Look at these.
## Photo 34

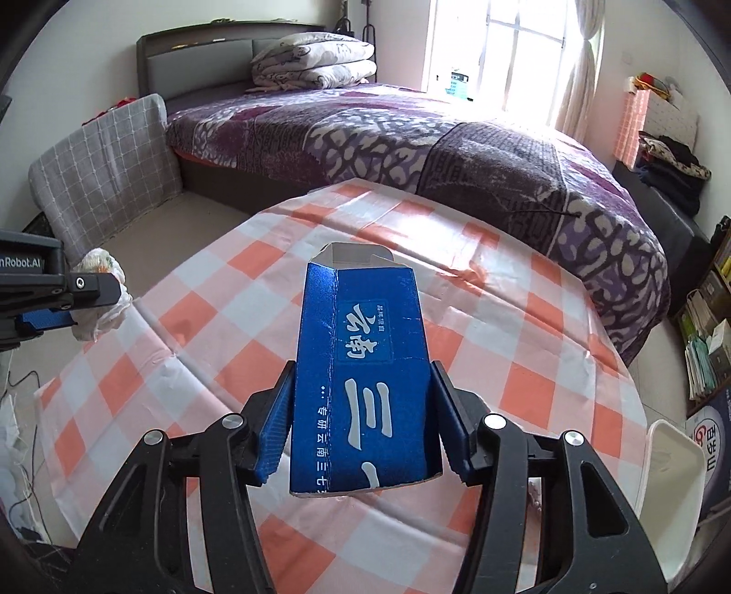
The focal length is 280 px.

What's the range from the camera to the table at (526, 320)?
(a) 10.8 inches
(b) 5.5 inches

a

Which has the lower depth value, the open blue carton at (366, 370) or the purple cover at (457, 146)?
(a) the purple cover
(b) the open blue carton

b

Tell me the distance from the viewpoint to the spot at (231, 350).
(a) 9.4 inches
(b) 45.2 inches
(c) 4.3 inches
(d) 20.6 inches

a

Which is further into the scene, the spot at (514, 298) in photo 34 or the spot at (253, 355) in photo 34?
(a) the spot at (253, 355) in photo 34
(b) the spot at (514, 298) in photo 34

b

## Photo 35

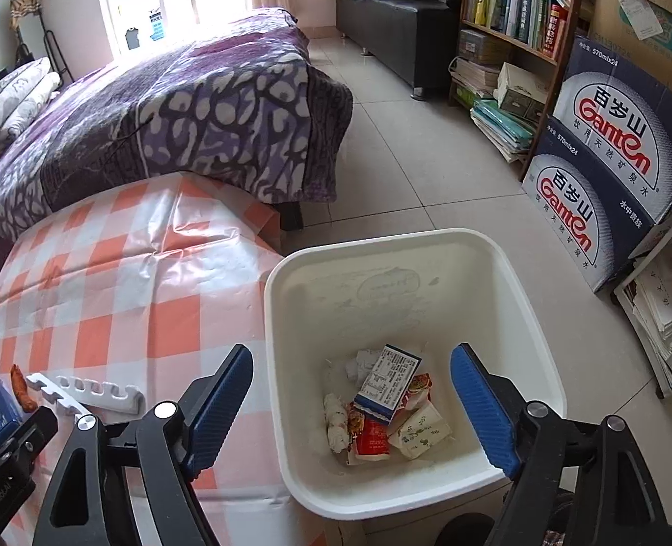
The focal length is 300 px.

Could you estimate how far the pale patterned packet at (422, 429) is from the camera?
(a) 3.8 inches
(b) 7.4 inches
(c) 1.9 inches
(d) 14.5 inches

d

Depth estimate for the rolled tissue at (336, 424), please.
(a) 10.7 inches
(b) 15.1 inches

b

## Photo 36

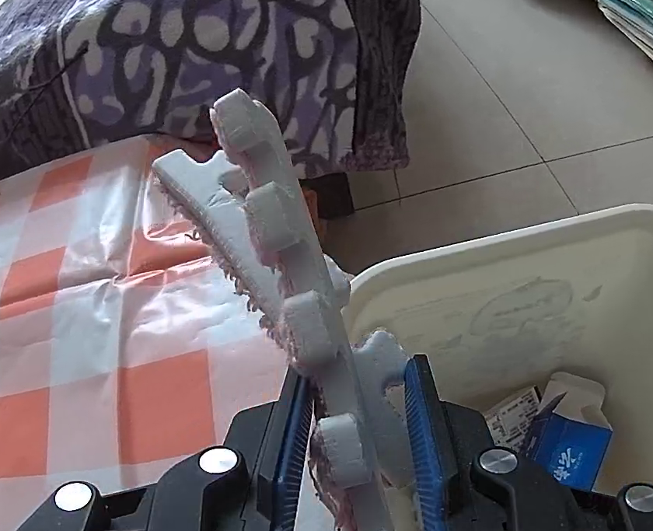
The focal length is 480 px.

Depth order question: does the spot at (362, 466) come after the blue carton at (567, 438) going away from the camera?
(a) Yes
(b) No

b

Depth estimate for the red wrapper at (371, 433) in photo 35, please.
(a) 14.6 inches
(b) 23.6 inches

a

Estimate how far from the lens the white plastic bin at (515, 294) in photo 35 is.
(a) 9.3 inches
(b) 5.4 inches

a

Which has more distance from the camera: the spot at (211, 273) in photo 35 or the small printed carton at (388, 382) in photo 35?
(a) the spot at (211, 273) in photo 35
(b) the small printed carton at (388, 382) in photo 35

b

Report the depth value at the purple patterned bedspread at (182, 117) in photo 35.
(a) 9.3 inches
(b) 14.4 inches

b

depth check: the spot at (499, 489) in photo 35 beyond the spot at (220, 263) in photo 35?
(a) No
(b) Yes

b

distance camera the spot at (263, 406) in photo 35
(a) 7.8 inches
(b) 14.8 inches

a

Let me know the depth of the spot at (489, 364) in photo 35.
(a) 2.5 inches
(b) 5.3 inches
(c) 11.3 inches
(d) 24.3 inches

c

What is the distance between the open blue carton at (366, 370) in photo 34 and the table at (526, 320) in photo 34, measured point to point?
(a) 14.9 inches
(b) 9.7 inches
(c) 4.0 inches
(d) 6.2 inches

b

